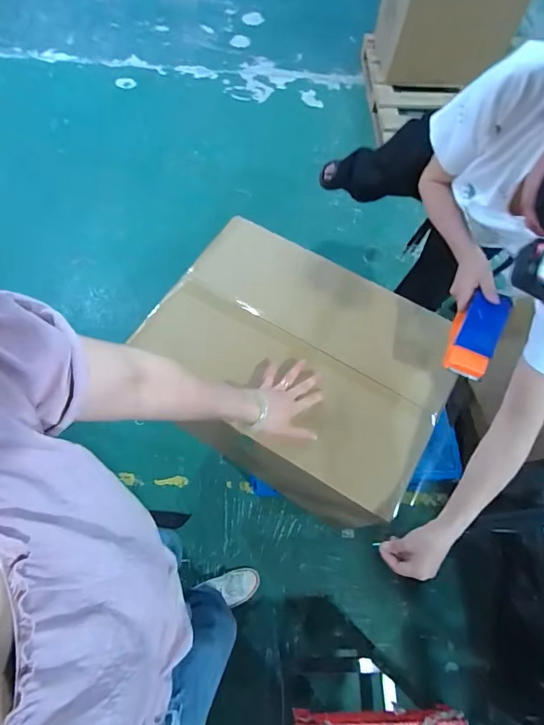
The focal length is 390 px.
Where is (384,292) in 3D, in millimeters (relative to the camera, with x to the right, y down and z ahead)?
(236, -145, 817)

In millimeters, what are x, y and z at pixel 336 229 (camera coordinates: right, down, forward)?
(308, -633, 1871)

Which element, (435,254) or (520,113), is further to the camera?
(435,254)

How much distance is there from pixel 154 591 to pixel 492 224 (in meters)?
0.71

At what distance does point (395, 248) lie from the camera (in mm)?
1805

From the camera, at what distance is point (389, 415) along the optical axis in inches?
27.97

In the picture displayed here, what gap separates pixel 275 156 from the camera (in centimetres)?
206.2

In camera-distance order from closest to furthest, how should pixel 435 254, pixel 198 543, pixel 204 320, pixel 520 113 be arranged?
1. pixel 520 113
2. pixel 204 320
3. pixel 435 254
4. pixel 198 543

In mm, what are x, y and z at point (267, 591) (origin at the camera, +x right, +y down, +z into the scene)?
(-13, 720, 1194)

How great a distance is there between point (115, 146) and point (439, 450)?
2.23 meters

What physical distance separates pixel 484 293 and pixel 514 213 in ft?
0.40

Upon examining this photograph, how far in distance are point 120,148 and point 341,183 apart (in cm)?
132.9

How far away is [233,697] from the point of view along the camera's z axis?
1.01 m

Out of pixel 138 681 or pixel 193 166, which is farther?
pixel 193 166

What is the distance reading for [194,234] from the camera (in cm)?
184.8

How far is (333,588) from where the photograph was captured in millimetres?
1200

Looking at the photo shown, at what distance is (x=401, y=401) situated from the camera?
0.72m

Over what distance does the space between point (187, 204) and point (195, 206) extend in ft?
0.14

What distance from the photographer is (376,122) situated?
224.6 centimetres

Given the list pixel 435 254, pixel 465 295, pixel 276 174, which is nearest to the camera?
pixel 465 295

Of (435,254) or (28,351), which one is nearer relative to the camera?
(28,351)

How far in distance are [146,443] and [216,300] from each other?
2.610 feet

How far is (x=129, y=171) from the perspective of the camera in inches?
81.43
